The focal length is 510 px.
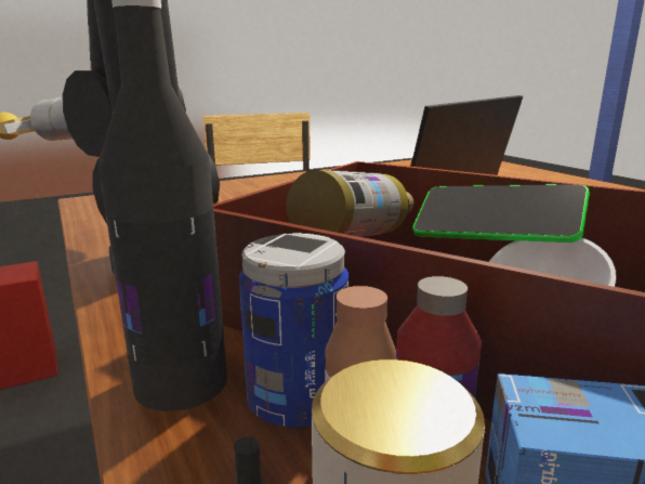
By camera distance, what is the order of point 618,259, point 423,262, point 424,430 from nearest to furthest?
point 424,430
point 423,262
point 618,259

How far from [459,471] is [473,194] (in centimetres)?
37.1

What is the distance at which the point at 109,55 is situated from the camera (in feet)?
1.850

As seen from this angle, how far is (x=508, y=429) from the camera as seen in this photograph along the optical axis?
0.269m

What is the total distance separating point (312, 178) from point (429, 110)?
0.977 ft

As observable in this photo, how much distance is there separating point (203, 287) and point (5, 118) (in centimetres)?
63.2

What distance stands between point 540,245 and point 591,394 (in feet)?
0.686

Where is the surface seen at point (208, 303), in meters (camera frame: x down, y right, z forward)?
(0.046, -0.085, 0.379)

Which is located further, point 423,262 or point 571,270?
point 571,270

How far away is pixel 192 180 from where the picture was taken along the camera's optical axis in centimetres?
34.5

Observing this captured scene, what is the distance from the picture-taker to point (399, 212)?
563mm

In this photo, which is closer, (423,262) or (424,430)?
(424,430)

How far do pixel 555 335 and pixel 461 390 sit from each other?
13.6 cm

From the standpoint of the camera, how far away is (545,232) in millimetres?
453

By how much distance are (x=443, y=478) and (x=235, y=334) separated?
0.335 meters

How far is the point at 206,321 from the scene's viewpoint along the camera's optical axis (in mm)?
380

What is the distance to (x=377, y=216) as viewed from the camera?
0.520 meters

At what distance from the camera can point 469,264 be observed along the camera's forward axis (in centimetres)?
35.1

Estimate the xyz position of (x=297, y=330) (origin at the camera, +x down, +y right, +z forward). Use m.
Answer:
(0.059, -0.017, 0.336)

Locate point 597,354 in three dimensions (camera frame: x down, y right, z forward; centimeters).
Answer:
(7.0, 17.2, 32.0)

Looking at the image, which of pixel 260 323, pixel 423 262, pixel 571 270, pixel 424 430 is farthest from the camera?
pixel 571 270

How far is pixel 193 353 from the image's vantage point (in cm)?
37.8

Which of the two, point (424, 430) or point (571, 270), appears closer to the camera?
point (424, 430)
